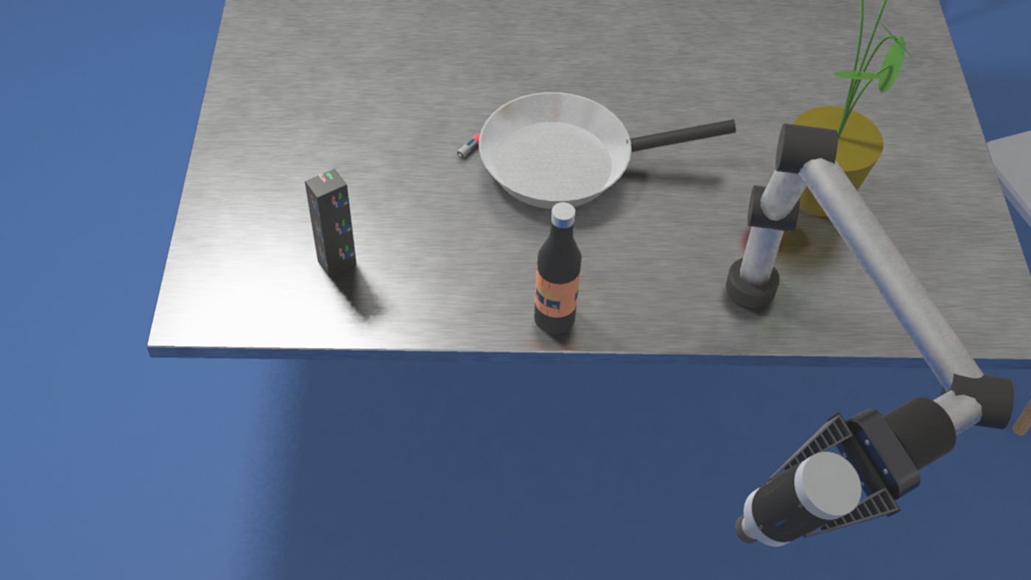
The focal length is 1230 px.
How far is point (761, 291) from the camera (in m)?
1.770
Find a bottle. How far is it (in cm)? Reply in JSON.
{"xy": [558, 274], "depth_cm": 165.0}
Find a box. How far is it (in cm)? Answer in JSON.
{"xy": [331, 222], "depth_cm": 172.6}
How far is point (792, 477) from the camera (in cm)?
116.0
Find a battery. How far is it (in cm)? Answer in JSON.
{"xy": [468, 146], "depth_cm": 196.6}
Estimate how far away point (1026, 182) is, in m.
2.379
